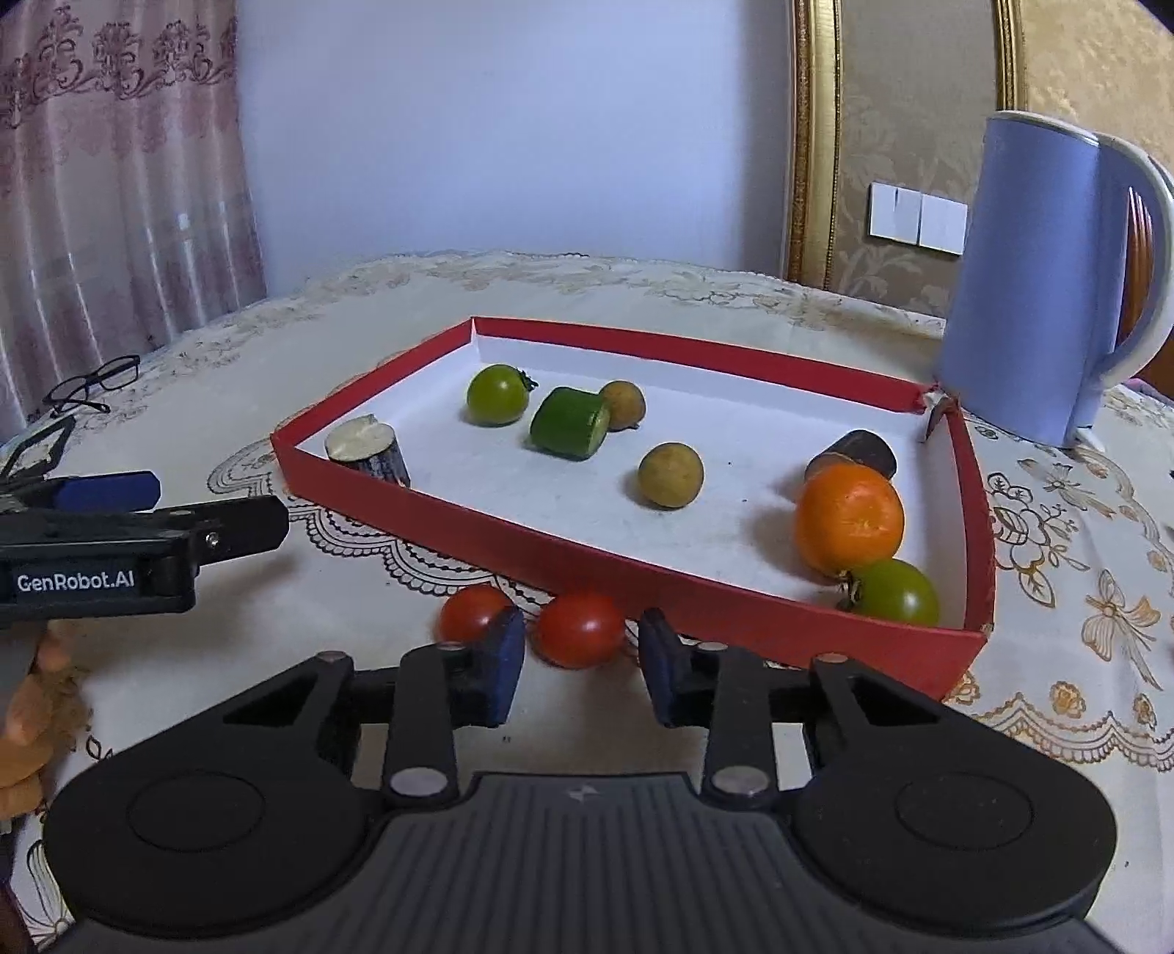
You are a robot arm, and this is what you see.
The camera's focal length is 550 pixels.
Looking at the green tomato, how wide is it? About 3.5 centimeters
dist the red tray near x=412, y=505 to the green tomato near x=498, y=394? About 10.4 centimeters
